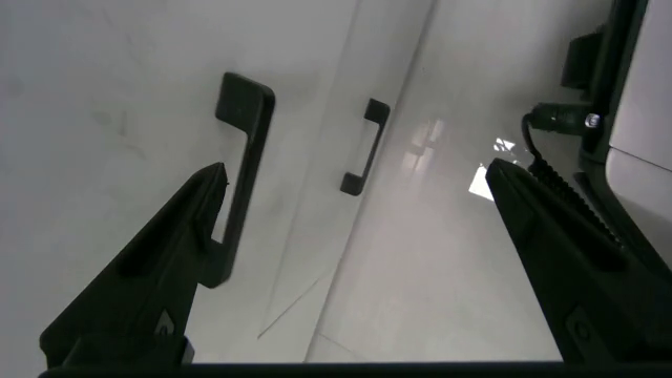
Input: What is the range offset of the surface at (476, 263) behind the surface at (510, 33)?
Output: That's about 2.7 inches.
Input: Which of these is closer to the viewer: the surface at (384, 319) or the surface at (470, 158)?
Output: The surface at (470, 158).
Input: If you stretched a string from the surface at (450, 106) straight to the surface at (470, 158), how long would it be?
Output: About 3.1 inches apart.
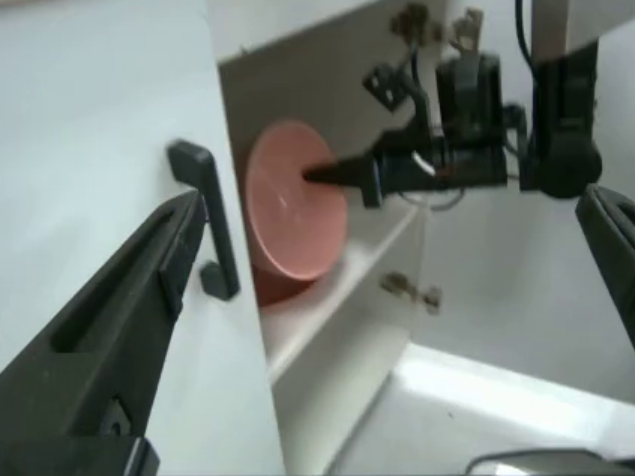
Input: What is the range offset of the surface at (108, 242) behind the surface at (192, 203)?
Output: That's about 3.8 inches.
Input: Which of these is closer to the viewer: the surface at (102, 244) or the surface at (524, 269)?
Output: The surface at (102, 244).
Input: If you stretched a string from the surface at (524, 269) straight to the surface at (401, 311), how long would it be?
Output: About 8.7 inches apart.
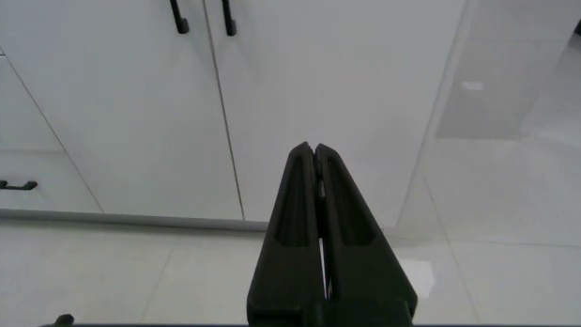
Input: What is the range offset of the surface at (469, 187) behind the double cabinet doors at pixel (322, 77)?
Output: That's about 17.7 inches.
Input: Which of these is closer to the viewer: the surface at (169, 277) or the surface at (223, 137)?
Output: The surface at (223, 137).
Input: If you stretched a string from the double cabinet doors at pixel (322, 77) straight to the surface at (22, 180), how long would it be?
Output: About 31.2 inches apart.
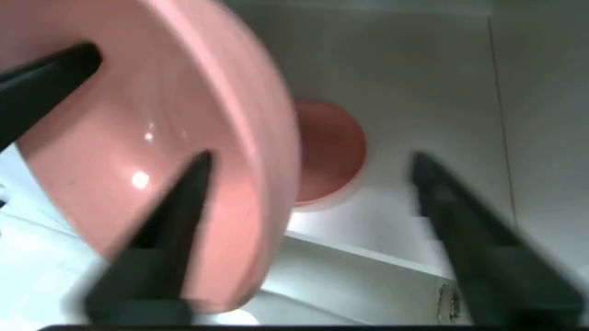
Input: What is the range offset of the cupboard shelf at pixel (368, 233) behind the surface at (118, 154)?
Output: That's about 5.4 inches.
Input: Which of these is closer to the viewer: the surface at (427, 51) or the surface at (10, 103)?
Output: The surface at (10, 103).
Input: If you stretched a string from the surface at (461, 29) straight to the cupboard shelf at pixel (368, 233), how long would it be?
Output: About 14.9 inches apart.
